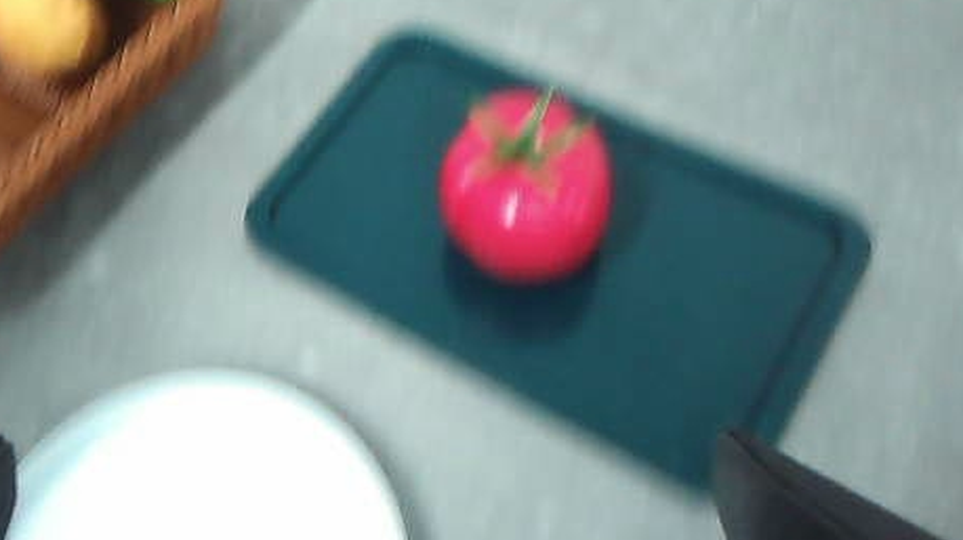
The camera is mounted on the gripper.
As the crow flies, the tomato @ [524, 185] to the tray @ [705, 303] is 10.8 centimeters.
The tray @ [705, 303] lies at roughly 43.4 centimeters from the camera.
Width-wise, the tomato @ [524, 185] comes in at 7.4 centimeters.
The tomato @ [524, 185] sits 39.9 centimeters from the camera.
